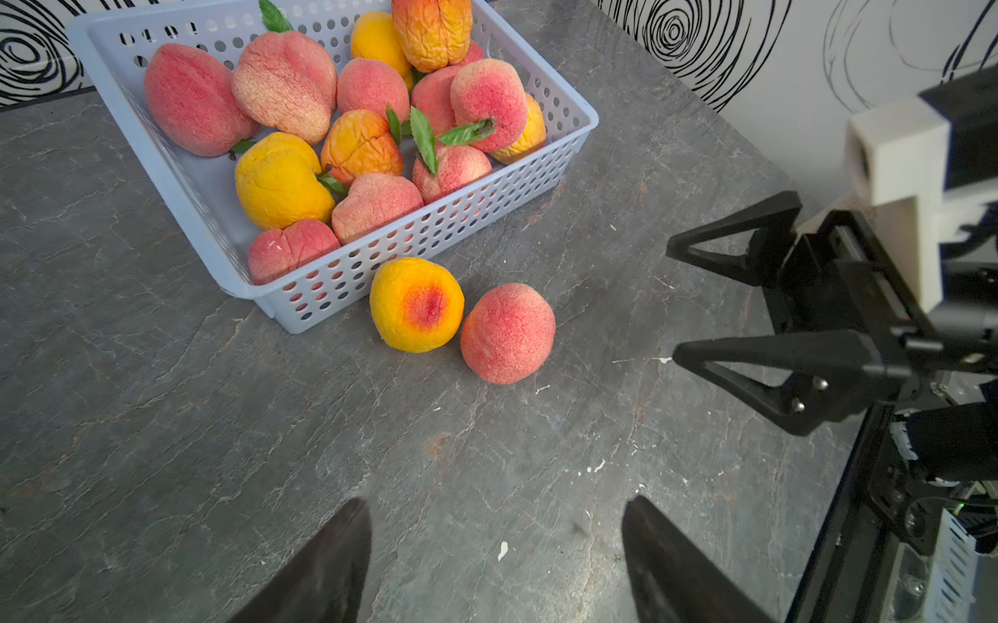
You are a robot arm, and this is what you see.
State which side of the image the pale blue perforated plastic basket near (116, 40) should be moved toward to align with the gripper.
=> right
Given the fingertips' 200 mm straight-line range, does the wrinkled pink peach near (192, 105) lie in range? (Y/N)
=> N
